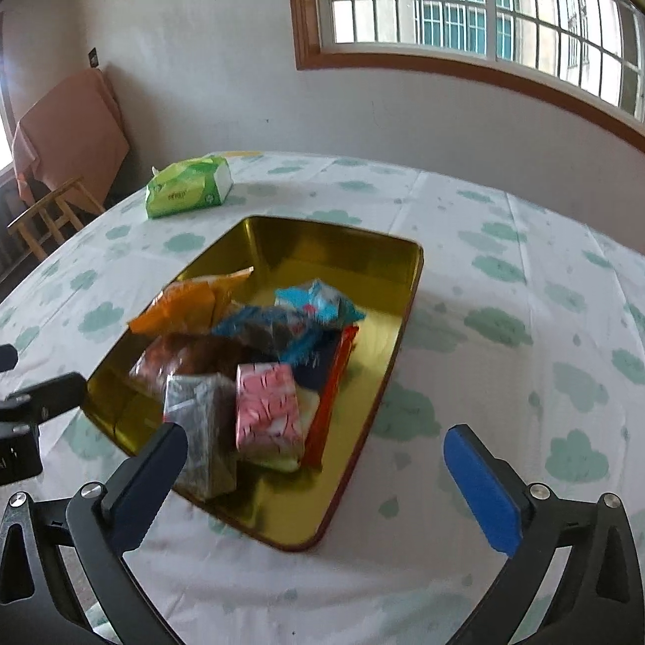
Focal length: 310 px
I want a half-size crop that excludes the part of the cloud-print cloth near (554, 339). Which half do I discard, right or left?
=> Right.
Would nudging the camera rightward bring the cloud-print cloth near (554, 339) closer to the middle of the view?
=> Yes.
